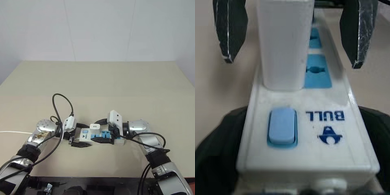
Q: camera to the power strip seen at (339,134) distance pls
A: Approx. 7.2 cm.
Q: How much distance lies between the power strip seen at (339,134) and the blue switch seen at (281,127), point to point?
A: Approx. 2.6 cm.
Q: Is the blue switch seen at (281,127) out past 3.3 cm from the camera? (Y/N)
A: Y.
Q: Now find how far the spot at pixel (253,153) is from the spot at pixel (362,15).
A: Approx. 7.9 cm.
